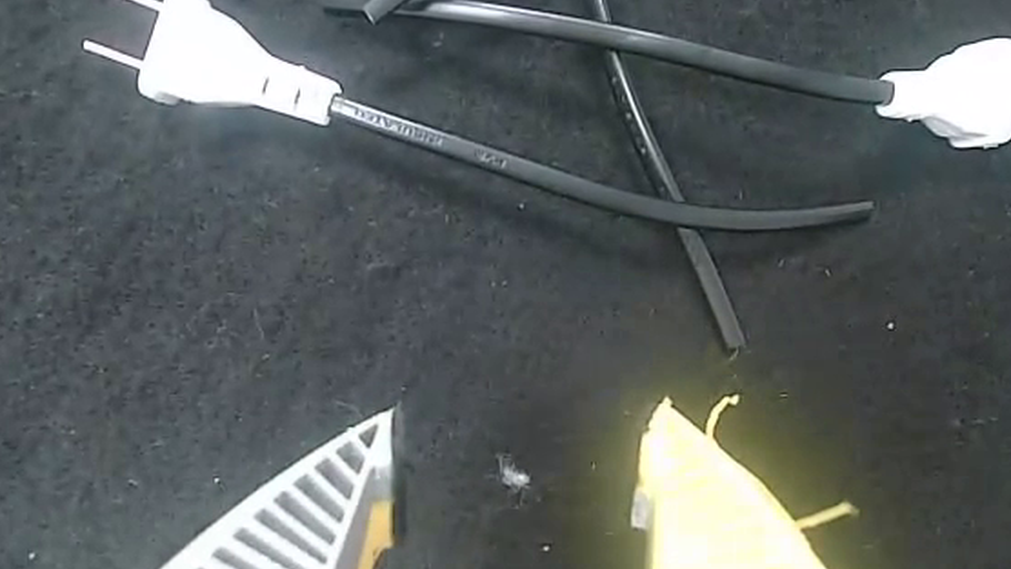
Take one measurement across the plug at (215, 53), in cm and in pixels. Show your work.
Physical size ≈ 2.0 cm
Edges: (185, 100), (237, 21)
Apparent size = √((237 - 185)² + (100 - 21)²) = 95 px
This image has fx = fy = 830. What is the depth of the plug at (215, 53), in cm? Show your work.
Depth = focal length · physical size / apparent size = 830 · 2.0 / 95 = 17.5 cm
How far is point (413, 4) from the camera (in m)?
0.187
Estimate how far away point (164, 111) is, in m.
0.182
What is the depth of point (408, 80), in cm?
18.9
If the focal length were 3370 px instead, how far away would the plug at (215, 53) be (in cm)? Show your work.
Depth = focal length · physical size / apparent size = 3370 · 2.0 / 95 = 70.9 cm
